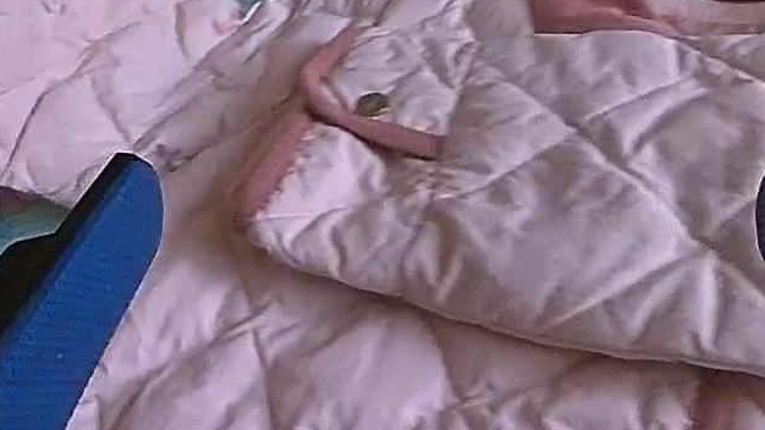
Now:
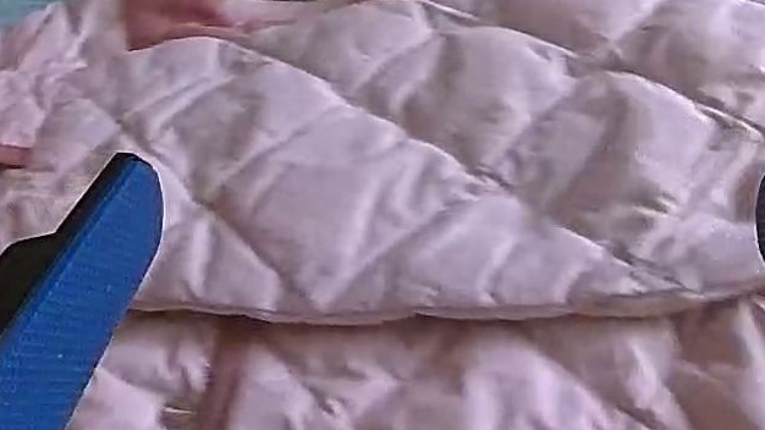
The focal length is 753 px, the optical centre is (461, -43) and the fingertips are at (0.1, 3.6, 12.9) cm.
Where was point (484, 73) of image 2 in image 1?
out of view
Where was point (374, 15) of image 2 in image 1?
out of view
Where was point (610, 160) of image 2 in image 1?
out of view
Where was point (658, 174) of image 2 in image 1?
out of view
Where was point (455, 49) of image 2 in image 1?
out of view
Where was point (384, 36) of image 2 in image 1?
out of view
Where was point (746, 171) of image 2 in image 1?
out of view
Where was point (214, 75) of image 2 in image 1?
[680, 83]
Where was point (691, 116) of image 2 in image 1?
out of view
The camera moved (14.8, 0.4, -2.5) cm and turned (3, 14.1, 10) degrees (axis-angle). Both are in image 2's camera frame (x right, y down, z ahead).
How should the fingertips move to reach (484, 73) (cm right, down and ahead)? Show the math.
Match in image 1: out of view, so can't triangulate
Depth: about 31.9 cm
Right of the camera = (x - centre x) * depth / focal length = (484 - 461) * 31.9 / 753 = 1.0 cm
Down from the camera = (y - centre y) * depth / focal length = (73 - (-43)) * 31.9 / 753 = 4.9 cm
From the fingertips = (right, down, depth) - fingertips = (1.0, 4.9, 31.9) - (0.1, 3.6, 12.9) = (0.9, 1.3, 19.0) cm
If I closed now, would that point be between the fingertips? no
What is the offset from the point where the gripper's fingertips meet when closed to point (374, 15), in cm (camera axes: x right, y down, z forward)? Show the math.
Match in image 1: out of view, so can't triangulate
Depth: about 36.1 cm
Right of the camera = (x - centre x) * depth / focal length = (374 - 461) * 36.1 / 753 = -4.2 cm
Down from the camera = (y - centre y) * depth / focal length = (15 - (-43)) * 36.1 / 753 = 2.8 cm
From the fingertips = (right, down, depth) - fingertips = (-4.2, 2.8, 36.1) - (0.1, 3.6, 12.9) = (-4.3, -0.8, 23.2) cm
If I closed now, would that point be between the fingertips? no
